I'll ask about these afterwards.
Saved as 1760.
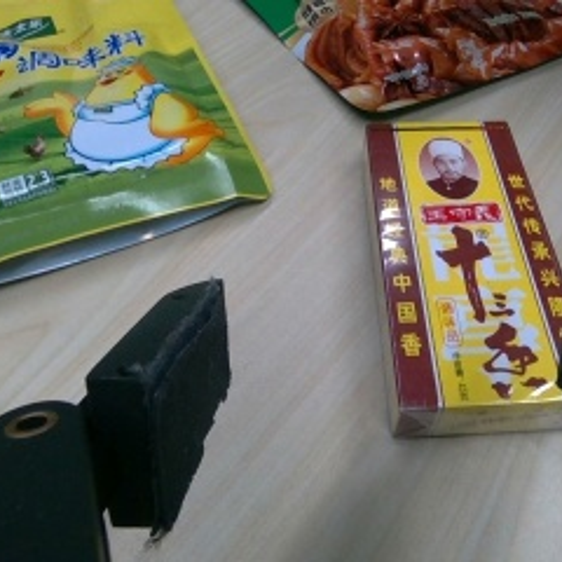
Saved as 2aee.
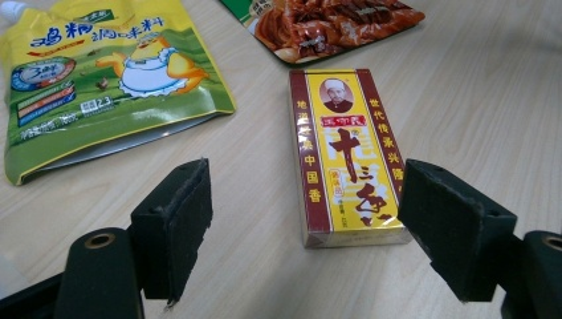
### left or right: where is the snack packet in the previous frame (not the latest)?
Left

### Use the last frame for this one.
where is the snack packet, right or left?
Left

